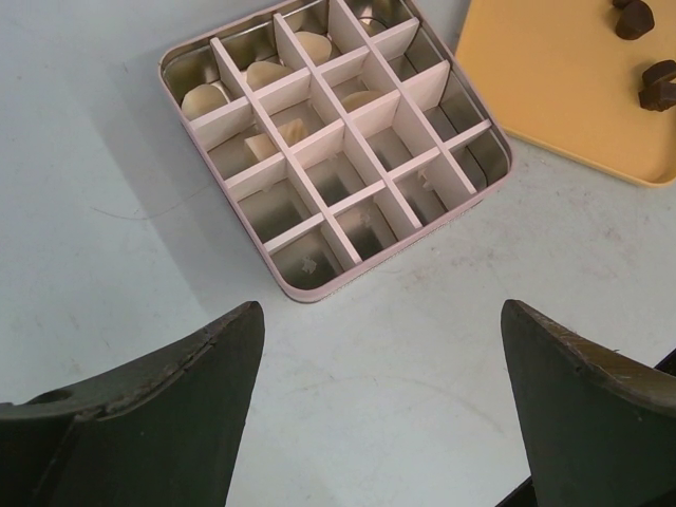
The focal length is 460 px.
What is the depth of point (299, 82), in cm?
30.8
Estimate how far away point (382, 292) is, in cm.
33.6
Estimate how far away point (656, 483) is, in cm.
6.5
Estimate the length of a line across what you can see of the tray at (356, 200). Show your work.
Real size ≈ 18.7 cm
Edges: (222, 188), (448, 51)
Apparent size = √((448 - 222)² + (188 - 51)²) = 264 px
